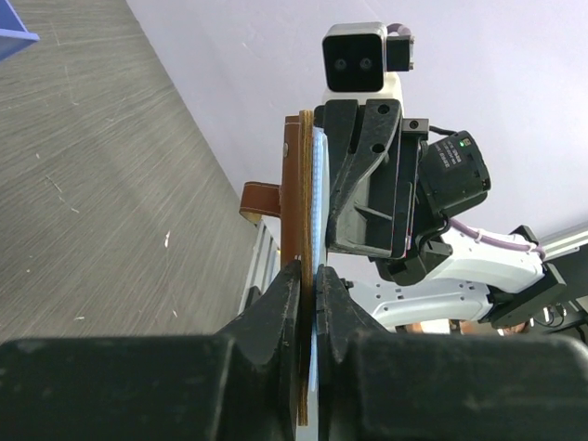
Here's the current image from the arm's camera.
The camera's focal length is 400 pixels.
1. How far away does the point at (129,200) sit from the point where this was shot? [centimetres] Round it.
43 centimetres
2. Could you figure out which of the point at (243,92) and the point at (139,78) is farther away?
the point at (243,92)
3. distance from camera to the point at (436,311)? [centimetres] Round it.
51 centimetres
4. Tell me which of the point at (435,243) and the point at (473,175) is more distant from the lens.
the point at (435,243)
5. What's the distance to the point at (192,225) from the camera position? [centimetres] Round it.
54 centimetres
